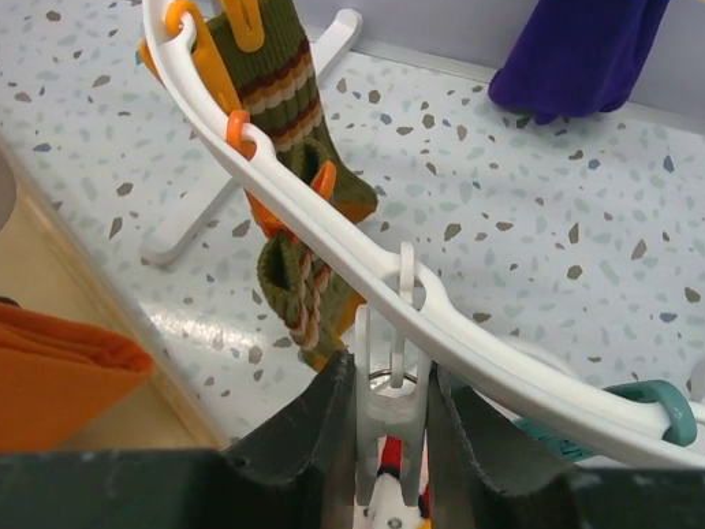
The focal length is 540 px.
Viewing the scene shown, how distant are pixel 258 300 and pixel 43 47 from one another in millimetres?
420

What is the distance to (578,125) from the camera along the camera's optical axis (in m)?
0.628

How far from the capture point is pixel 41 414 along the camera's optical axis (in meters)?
0.327

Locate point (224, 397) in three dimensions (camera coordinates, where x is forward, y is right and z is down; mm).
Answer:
(547, -128, 134)

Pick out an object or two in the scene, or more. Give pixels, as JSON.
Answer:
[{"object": "white clip", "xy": [388, 431]}]

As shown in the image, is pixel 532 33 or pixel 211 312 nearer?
pixel 532 33

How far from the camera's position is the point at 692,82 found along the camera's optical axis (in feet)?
1.968

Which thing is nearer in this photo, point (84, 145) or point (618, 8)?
point (618, 8)

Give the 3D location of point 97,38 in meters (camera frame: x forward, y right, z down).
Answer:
(0.691, -0.308, -0.273)

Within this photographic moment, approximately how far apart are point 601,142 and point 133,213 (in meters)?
0.543

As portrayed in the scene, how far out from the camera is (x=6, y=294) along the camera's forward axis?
56.6 centimetres

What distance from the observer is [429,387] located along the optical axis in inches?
4.29

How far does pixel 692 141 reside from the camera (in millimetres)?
616

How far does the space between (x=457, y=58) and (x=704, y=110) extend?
1.003 ft

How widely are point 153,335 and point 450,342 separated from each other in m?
0.522

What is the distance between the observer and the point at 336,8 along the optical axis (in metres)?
0.666

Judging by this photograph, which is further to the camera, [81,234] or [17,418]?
[81,234]

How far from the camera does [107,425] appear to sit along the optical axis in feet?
1.735
